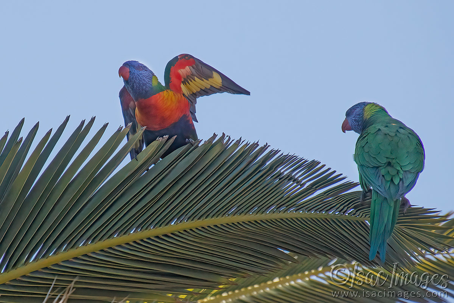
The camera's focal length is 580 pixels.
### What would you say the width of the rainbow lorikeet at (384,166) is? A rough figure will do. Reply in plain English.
The rainbow lorikeet at (384,166) has a width of 10 cm.

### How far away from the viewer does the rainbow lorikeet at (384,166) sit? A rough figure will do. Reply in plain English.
In camera coordinates, the rainbow lorikeet at (384,166) has a depth of 91 cm.

